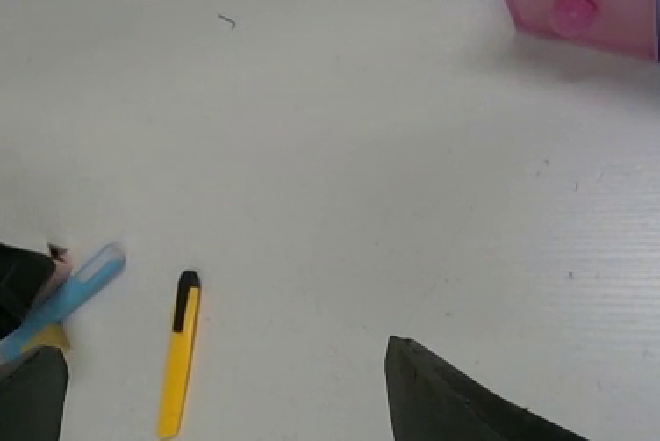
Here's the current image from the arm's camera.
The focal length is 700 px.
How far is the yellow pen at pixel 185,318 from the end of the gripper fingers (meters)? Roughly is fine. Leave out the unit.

0.28

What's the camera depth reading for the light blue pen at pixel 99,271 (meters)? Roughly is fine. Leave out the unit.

0.47

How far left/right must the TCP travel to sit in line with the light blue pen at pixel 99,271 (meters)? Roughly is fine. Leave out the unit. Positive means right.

-0.09

